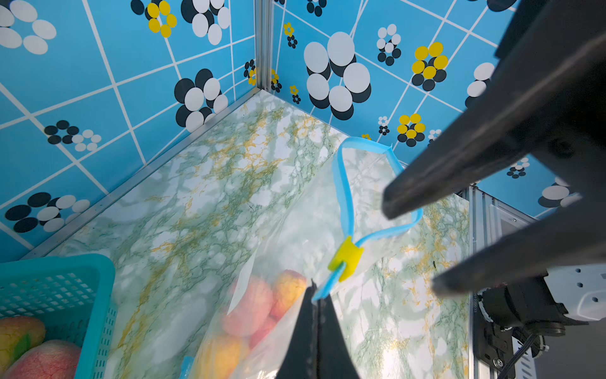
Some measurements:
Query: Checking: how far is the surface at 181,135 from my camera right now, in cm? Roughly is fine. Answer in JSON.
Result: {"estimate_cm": 54}
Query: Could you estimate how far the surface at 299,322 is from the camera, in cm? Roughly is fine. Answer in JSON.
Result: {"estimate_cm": 7}
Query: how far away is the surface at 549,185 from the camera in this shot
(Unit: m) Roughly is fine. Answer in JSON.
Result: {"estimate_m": 0.55}
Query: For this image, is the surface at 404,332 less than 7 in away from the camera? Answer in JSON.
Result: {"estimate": false}
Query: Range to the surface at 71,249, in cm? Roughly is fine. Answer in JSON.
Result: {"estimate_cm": 35}
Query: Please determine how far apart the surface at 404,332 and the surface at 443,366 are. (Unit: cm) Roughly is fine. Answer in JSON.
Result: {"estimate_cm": 8}
